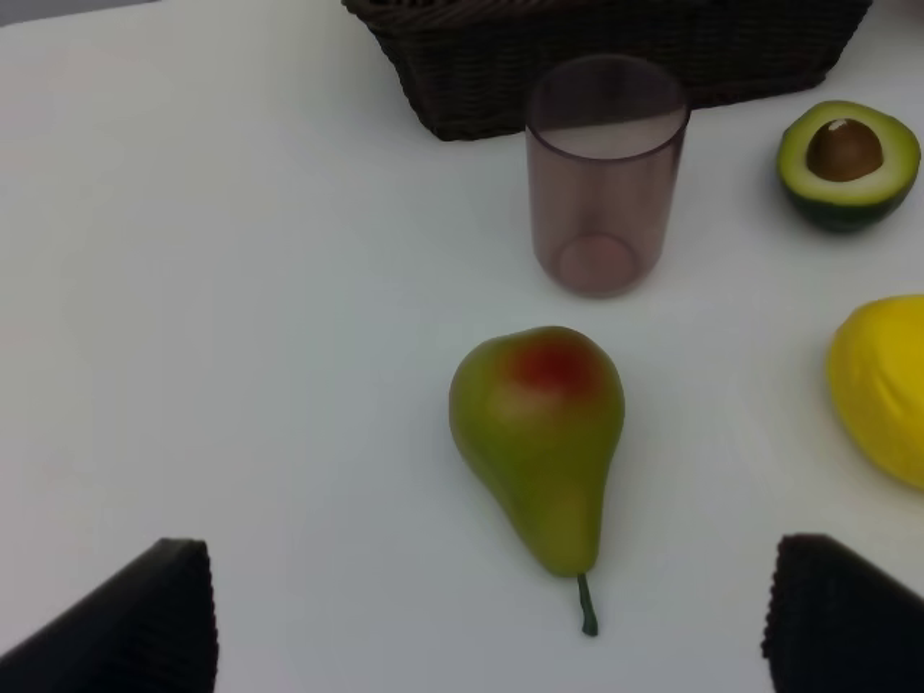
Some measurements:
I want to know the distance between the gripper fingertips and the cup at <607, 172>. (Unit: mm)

I'd put it at 257 mm.

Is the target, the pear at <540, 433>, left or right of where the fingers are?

I'd say right.

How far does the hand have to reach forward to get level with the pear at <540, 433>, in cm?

Approximately 19.2 cm.

